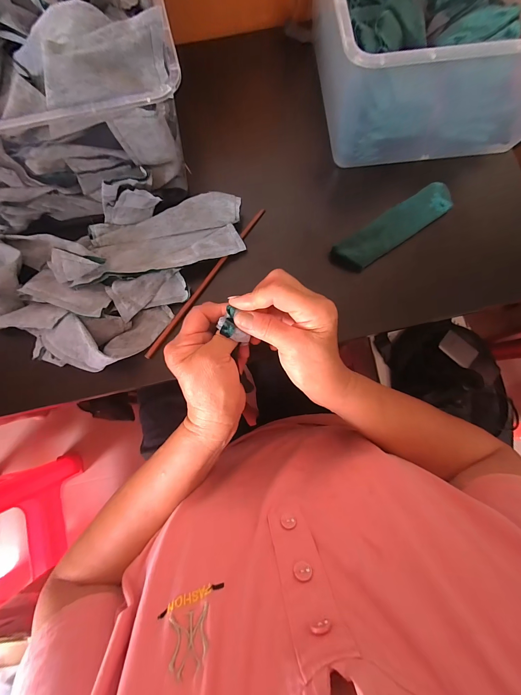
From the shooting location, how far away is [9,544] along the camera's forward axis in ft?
3.32

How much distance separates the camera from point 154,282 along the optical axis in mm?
340

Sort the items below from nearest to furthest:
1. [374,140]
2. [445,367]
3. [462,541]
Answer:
[462,541] < [374,140] < [445,367]

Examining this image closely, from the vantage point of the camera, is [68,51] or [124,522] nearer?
[68,51]

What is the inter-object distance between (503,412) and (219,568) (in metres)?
0.64

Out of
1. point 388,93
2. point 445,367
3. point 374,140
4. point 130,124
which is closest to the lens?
point 130,124

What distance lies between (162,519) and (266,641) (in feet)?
0.47

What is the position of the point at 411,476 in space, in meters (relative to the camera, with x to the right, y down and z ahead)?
(0.137, 0.117, 0.258)

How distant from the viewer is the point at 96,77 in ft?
0.74

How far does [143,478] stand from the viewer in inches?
10.80

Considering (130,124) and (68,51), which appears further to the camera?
(130,124)

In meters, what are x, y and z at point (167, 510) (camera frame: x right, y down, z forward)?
(-0.089, 0.155, 0.270)

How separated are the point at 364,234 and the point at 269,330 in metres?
0.21

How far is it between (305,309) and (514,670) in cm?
23.0

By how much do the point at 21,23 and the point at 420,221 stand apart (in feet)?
1.46

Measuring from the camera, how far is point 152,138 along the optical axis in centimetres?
27.3

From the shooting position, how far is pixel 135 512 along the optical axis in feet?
0.89

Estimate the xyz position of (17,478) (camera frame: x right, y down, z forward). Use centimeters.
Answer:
(-72.7, 39.1, 84.8)

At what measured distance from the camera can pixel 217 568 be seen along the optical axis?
0.674ft

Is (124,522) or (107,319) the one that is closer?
(124,522)

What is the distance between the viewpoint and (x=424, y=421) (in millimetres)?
305

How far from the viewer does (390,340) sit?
61.6 cm

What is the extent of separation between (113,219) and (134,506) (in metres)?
0.33
